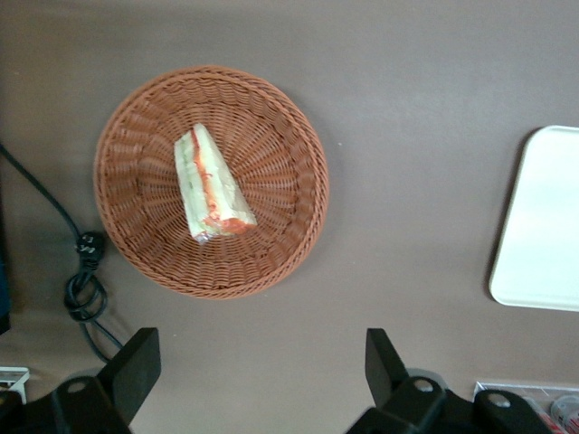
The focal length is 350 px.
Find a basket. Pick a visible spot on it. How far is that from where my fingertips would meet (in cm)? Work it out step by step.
Where the fingertips would meet: at (265, 334), depth ~ 16.3 cm
Basket: at (268, 144), depth ~ 46.1 cm
Forward = object depth - fingertip depth = 46.1 - 16.3 = 29.8 cm
Right of the fingertips ~ -1.9 cm
Down from the fingertips ~ -15.4 cm
Distance = sqrt(forward**2 + right**2 + down**2) = sqrt(29.8**2 + (-1.9)**2 + (-15.4)**2) = 33.6 cm
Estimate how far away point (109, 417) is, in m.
0.08
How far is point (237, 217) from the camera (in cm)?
39.3
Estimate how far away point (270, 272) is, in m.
0.47
